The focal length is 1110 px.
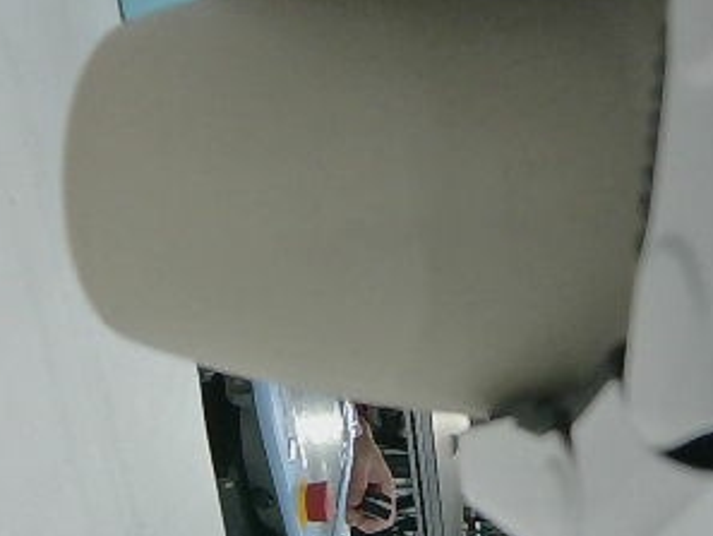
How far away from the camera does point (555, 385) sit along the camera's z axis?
0.113 metres

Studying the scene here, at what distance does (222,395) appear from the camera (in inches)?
29.14

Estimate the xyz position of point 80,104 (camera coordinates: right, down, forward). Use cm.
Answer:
(-3.4, -2.0, 13.8)

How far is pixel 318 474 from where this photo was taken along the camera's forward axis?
852 millimetres

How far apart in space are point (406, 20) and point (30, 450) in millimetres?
344

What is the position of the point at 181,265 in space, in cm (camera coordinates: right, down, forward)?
(-2.0, 0.0, 12.9)

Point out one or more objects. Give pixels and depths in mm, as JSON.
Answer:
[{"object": "cup", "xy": [361, 210], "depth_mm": 116}]

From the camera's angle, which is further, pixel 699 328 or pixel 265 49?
pixel 265 49

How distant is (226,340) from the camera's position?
0.132 m

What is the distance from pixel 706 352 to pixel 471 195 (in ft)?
0.107

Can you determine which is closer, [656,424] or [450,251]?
[656,424]

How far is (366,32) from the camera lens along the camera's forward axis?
0.120 metres

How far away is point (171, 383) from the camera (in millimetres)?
581

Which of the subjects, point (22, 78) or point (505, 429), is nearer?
point (505, 429)

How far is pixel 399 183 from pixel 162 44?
0.039 meters

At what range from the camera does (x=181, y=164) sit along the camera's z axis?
12.8 centimetres

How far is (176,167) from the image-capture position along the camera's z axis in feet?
0.420

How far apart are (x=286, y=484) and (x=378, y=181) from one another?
67.4 centimetres
